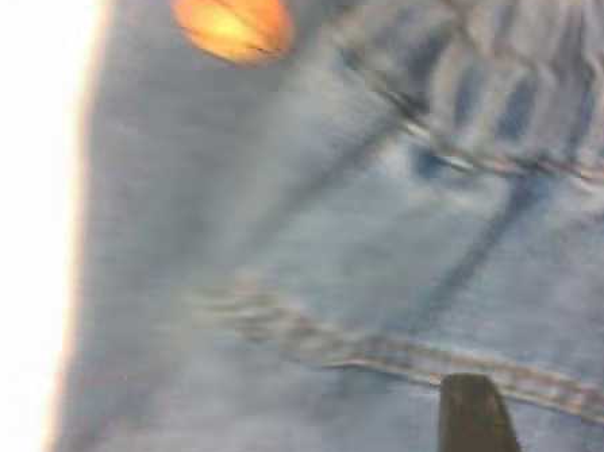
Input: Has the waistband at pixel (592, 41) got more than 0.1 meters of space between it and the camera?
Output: yes
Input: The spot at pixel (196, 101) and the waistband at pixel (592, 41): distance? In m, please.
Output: about 0.12 meters
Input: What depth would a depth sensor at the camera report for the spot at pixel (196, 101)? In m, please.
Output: about 0.26 meters
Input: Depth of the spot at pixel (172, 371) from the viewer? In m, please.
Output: about 0.27 meters
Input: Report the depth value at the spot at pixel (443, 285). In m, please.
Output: about 0.26 meters
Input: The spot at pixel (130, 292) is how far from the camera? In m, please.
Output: about 0.27 meters
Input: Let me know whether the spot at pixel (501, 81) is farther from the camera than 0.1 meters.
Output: yes
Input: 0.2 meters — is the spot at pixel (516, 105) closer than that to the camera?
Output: no
